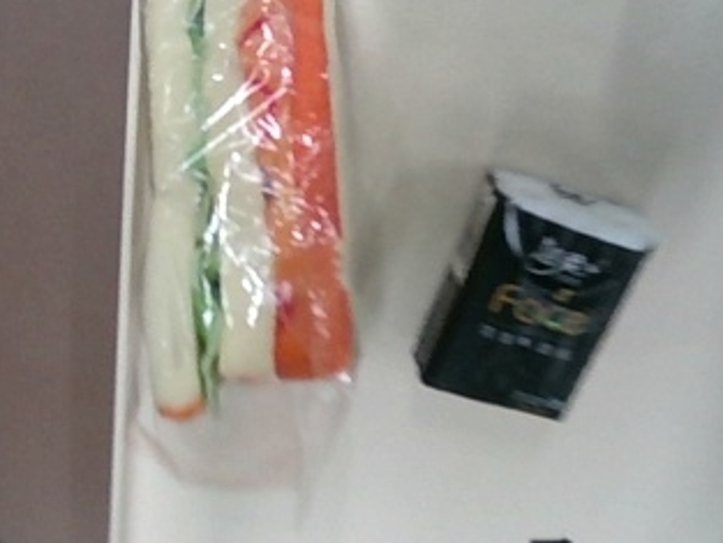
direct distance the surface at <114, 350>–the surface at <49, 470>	2.5 inches
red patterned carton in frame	no
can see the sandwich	yes
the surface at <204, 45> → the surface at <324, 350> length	3.3 inches
